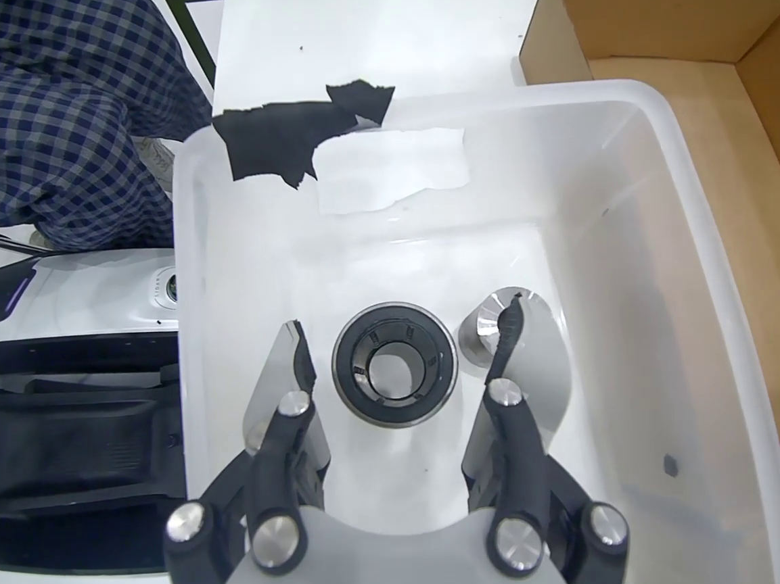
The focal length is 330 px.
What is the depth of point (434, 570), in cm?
5.3
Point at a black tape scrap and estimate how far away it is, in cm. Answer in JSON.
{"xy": [274, 138], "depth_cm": 12.4}
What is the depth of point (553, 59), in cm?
19.3
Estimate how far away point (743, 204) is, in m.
0.220
